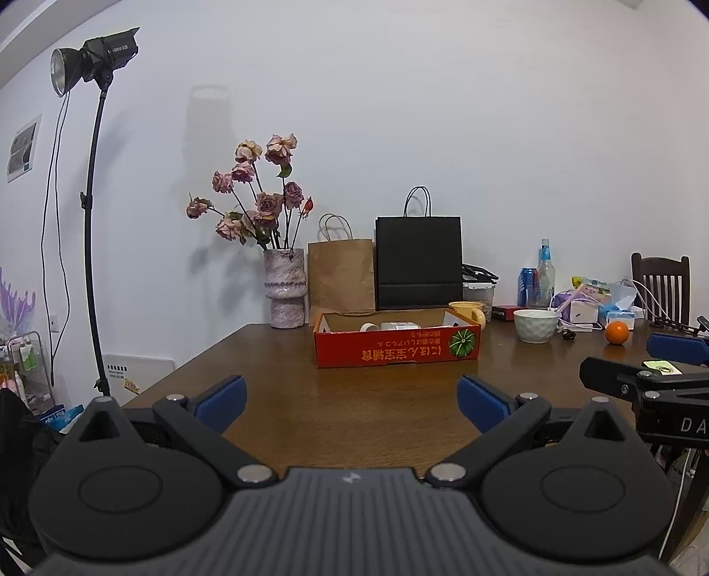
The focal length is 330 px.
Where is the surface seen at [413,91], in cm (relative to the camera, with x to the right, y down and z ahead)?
(21.2, -71.4, 99.0)

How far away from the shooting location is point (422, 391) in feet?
1.64

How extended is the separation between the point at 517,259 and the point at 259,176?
0.93 metres

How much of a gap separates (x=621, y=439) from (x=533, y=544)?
0.162 ft

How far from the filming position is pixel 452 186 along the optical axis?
1027 millimetres

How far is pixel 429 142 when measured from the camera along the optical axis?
1.01 metres

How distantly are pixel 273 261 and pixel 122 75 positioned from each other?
1256 mm

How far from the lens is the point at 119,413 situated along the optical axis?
71 mm

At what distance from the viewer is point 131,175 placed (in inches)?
41.85

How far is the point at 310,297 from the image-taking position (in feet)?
3.47

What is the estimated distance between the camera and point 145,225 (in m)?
1.09

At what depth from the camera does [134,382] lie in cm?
115.3

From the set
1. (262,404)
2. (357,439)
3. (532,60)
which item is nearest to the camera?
(357,439)

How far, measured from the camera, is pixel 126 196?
1074mm

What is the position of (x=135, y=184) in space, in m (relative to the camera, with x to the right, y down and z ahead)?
(-0.869, -0.446, 1.067)

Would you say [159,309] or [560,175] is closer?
[560,175]

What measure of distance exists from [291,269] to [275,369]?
0.41 meters

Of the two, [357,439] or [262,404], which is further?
[262,404]

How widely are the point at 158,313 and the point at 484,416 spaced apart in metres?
1.29

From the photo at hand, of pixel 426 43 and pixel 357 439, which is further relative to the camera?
pixel 426 43

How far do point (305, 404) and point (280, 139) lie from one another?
614mm

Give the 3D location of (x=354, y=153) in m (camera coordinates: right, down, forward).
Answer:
(0.006, -0.473, 1.029)

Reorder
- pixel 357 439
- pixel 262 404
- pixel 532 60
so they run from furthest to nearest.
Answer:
pixel 532 60
pixel 262 404
pixel 357 439
